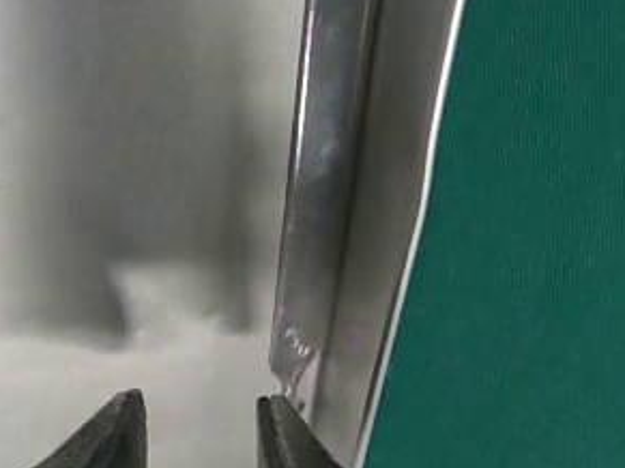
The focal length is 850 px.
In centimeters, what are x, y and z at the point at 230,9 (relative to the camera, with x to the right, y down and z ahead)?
(-1.2, -3.3, 12.7)

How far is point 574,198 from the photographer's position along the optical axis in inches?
6.46

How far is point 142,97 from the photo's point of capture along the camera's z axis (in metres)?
0.131

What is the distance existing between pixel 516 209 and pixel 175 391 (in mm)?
75

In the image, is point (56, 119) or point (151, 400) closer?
point (56, 119)

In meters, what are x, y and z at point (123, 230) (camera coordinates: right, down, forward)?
(-0.032, -0.001, 0.143)

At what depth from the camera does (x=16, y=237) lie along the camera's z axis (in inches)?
5.45

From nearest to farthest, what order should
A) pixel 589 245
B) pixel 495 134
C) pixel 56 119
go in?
pixel 56 119
pixel 495 134
pixel 589 245

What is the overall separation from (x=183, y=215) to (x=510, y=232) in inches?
2.47

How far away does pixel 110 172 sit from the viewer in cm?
13.7

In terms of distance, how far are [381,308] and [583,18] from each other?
5.8 centimetres

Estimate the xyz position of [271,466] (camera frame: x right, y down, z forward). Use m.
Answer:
(-0.005, 0.030, 0.107)

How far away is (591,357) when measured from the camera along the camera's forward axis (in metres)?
0.192

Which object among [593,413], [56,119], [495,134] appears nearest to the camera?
[56,119]

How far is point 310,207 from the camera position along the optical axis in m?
0.150

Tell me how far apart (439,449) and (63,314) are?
9.6 centimetres

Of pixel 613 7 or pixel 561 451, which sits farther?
pixel 561 451

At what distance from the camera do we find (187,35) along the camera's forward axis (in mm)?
127

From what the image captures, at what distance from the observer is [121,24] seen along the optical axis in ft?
0.406

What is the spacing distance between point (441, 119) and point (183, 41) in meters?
0.046

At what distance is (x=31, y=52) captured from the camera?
4.82 inches

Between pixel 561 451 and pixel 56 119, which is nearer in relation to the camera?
pixel 56 119
